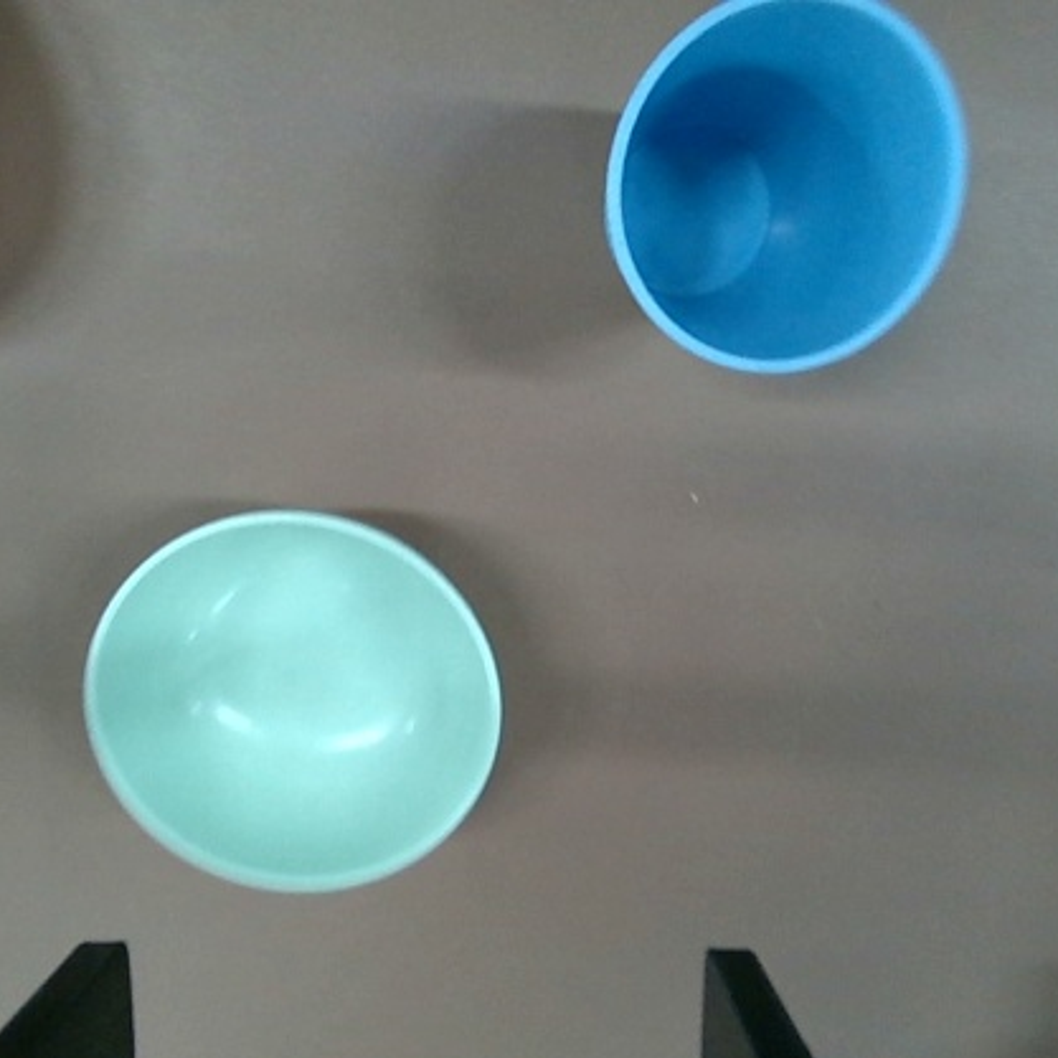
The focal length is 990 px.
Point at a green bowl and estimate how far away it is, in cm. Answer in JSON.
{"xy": [295, 691], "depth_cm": 36.9}
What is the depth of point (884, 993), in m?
0.433
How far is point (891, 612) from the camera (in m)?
0.374
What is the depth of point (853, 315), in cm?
24.8
